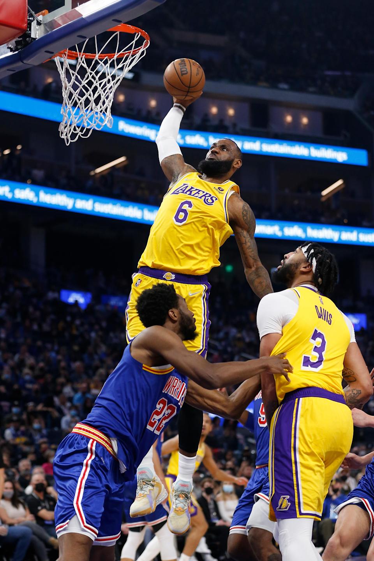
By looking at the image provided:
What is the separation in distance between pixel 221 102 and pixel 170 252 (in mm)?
27274

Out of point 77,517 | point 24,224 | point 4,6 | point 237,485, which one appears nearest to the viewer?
point 77,517

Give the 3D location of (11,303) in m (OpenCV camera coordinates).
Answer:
(-5.30, 0.69, 21.91)

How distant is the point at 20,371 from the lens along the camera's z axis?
18500 millimetres

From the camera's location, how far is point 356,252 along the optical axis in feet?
105

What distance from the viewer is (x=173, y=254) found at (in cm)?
544

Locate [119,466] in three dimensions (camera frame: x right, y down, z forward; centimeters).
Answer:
(-40, 111, 434)

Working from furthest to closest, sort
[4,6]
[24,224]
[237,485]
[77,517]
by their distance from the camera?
[24,224] > [237,485] > [4,6] > [77,517]

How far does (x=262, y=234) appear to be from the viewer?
27703 millimetres

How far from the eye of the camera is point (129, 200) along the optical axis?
1019 inches

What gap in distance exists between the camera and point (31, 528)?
952 cm

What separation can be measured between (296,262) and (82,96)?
3.36 meters

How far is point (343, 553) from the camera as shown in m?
4.93

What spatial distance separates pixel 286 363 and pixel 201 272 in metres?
1.45

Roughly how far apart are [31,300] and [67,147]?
7739 mm

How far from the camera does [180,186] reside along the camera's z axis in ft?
18.7

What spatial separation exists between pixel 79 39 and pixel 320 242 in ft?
77.6

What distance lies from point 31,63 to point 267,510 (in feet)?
12.9

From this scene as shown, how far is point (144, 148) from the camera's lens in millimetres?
30141

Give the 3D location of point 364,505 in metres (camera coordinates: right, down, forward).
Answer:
(1.26, 1.60, 5.18)

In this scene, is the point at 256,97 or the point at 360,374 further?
the point at 256,97

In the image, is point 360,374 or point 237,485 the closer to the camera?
point 360,374
